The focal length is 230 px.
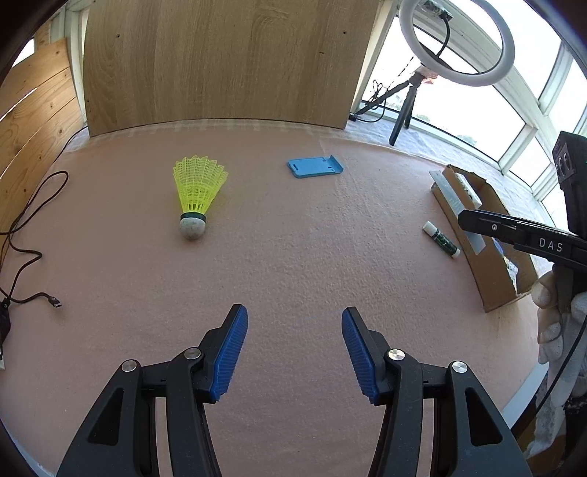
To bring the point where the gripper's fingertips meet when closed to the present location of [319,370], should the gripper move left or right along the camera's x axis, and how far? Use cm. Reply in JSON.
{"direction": "right", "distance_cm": 2.1}

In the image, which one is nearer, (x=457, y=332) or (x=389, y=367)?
(x=389, y=367)

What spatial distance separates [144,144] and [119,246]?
0.686 feet

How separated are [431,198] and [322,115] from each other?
0.863ft

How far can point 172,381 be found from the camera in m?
0.059

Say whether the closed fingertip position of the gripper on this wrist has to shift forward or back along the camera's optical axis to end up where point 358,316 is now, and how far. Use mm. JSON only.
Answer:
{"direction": "back", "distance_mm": 26}

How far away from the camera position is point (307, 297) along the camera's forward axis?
21.0 centimetres

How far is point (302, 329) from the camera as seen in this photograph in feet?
0.632

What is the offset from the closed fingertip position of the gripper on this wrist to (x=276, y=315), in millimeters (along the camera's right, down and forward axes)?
(-16, 23, 64)

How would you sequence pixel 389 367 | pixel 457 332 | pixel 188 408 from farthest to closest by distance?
pixel 457 332 > pixel 389 367 > pixel 188 408

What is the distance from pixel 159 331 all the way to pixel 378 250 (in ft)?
0.812

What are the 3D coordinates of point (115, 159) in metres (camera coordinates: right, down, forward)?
(-0.291, -0.148, 0.258)

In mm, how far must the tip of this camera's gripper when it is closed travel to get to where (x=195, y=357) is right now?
68

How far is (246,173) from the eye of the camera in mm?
283

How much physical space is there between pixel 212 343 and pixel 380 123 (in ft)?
2.023

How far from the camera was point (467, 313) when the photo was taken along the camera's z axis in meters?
0.236

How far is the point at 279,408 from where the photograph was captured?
151 mm

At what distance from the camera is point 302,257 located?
23.2cm

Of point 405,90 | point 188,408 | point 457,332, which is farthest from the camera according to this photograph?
point 405,90

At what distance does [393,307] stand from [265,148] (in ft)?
0.934

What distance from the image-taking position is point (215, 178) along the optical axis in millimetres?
220

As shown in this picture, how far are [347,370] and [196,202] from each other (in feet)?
0.706

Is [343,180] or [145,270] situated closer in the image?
[145,270]

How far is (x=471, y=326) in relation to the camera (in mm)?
225

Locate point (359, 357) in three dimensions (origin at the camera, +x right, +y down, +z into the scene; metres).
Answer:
(0.027, 0.044, 0.083)

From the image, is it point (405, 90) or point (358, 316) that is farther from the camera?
point (405, 90)

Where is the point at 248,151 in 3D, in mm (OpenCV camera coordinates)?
(-69, -147, 311)
